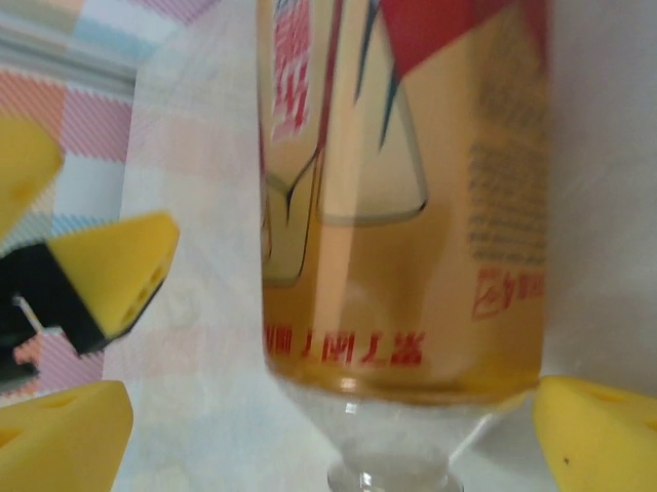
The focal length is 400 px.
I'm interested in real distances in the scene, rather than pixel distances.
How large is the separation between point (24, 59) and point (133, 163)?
0.633ft

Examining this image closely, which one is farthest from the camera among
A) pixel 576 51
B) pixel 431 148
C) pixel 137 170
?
pixel 137 170

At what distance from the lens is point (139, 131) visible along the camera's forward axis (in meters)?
0.485

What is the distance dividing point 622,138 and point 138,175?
1.580ft

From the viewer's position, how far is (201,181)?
0.306 metres

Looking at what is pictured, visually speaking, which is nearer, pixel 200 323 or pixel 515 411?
pixel 515 411

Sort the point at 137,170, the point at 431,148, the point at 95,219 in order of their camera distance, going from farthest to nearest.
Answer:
the point at 95,219 > the point at 137,170 > the point at 431,148

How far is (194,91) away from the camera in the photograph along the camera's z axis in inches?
13.19

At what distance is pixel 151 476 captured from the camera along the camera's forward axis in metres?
0.356

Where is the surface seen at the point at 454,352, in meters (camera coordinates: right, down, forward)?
(0.024, 0.019, 0.075)

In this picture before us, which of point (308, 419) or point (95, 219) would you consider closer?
point (308, 419)

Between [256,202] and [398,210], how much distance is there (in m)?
0.171

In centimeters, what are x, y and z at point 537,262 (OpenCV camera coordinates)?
(4.5, 0.3, 8.5)

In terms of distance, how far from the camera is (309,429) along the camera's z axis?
0.592 ft

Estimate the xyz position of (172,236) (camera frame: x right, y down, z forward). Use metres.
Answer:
(-0.074, -0.006, 0.198)

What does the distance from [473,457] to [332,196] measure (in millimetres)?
92

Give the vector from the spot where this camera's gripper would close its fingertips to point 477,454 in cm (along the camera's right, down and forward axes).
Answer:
(4.3, 2.5, 2.3)

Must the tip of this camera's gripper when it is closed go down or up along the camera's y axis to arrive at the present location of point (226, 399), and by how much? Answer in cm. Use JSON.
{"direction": "down", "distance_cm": 5.9}

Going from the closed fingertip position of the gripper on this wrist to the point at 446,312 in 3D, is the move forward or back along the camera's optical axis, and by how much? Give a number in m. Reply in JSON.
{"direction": "back", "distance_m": 0.018}

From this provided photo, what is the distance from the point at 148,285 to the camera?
0.197 meters

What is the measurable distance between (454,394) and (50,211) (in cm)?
63.0

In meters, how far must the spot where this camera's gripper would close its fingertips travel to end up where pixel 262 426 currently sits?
0.139

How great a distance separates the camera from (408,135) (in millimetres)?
73

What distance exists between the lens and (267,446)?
0.208m

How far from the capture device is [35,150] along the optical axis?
0.095 metres

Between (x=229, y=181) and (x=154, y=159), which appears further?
(x=154, y=159)

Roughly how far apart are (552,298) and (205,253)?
237 millimetres
